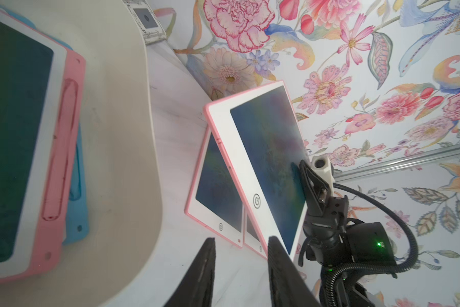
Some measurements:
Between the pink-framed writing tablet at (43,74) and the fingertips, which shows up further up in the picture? the pink-framed writing tablet at (43,74)
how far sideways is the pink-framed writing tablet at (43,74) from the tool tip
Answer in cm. left 17.0
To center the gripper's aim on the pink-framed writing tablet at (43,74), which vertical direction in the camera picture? up
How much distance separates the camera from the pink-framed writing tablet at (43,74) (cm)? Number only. 14.6
